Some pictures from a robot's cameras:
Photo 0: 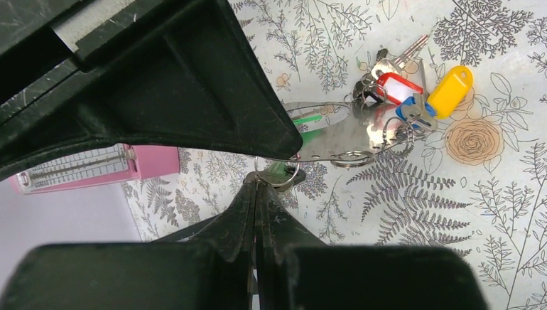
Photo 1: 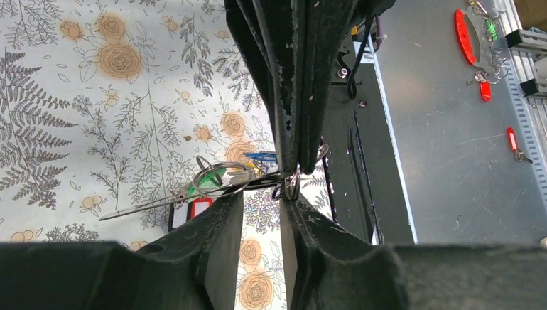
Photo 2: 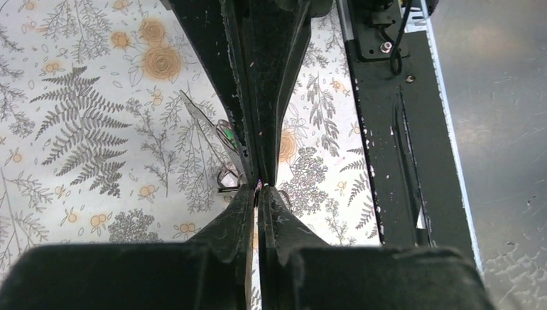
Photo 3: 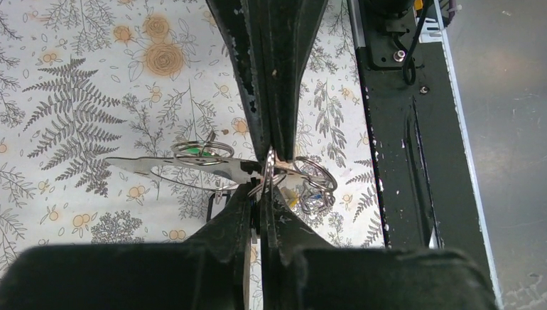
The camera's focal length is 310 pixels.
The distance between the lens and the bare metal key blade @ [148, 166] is 322mm.
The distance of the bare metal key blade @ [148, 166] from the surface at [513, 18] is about 531mm.
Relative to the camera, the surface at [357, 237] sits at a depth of 347mm.
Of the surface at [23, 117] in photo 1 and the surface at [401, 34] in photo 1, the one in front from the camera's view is the surface at [23, 117] in photo 1.
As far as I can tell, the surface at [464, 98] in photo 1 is 554mm from the camera.
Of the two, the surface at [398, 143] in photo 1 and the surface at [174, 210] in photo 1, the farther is the surface at [398, 143] in photo 1.
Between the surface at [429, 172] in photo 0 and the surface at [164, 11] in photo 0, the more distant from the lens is the surface at [429, 172] in photo 0.
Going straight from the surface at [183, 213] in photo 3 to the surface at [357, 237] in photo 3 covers 194mm.
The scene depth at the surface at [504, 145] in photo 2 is 430mm.
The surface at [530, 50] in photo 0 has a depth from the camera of 222mm.
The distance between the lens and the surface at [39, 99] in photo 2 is 332mm.
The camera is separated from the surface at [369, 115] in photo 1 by 450mm.
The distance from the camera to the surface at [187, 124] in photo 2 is 358mm.
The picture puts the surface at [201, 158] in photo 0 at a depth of 450mm.
